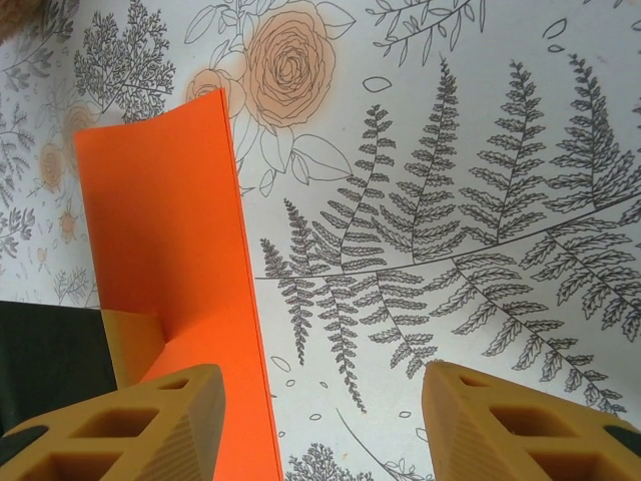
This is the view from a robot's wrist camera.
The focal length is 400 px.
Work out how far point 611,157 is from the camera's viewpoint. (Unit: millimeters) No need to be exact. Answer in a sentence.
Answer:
As far as I can tell, point 611,157 is 89mm from the camera.
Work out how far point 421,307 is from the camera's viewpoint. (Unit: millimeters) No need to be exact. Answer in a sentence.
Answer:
As far as I can tell, point 421,307 is 119mm from the camera.
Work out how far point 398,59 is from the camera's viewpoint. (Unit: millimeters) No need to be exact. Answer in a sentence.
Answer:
As far as I can tell, point 398,59 is 113mm from the camera.
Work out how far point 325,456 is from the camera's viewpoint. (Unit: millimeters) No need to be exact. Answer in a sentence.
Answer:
As far as I can tell, point 325,456 is 148mm from the camera.
